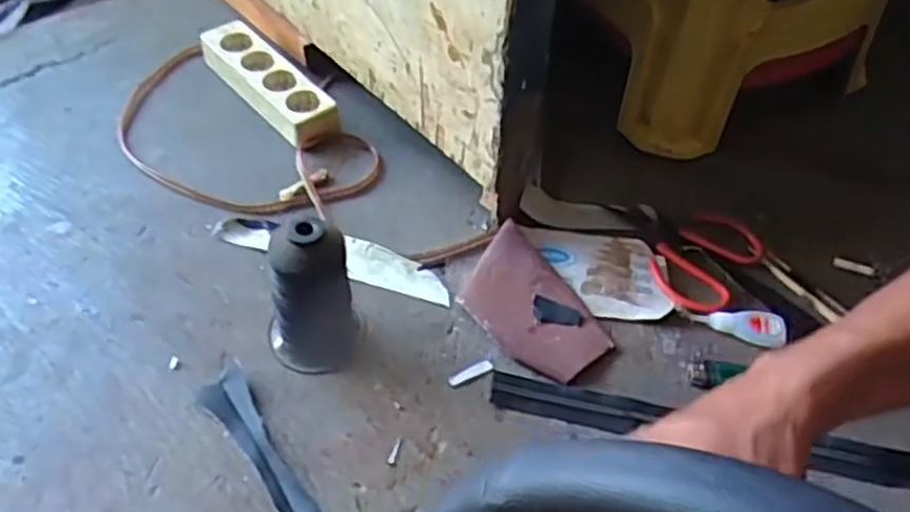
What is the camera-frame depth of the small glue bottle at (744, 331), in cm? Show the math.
Opposite edges: (687, 316), (787, 332)
Physical span across the view ≈ 9.3 cm
Span in pixels = √((787 - 687)² + (332 - 316)²) = 101 px
Focal length ≈ 730 px
Depth = focal length × physical span / span in pixels = 730 × 9.3 / 101 = 67.2 cm
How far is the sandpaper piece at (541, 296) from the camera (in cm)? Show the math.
Opposite edges: (482, 253), (582, 371)
Physical span across the view ≈ 14.0 cm
Span in pixels = √((582 - 482)² + (371 - 253)²) = 155 px
Depth = focal length × physical span / span in pixels = 730 × 14.0 / 155 = 65.9 cm
